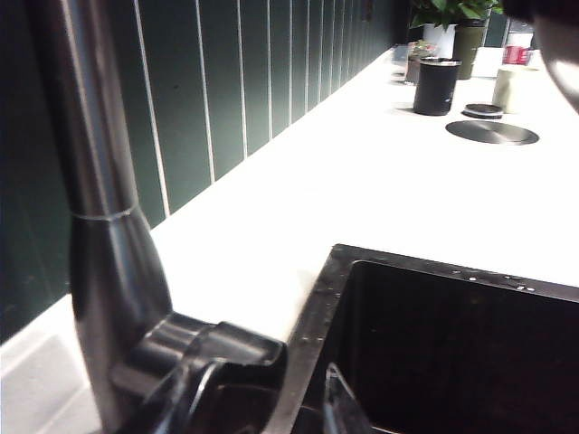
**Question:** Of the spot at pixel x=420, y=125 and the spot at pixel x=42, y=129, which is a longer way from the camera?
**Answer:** spot at pixel x=420, y=125

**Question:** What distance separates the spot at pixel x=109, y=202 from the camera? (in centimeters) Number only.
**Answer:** 15.1

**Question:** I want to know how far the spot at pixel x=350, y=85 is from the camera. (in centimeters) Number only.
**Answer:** 119.9

